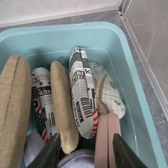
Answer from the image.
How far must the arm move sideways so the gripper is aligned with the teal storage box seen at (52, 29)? Maybe 64 millimeters left.
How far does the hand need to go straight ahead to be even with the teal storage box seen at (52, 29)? Close to 124 millimeters.
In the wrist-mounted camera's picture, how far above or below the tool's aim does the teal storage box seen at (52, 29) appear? Jog 95 millimeters up.
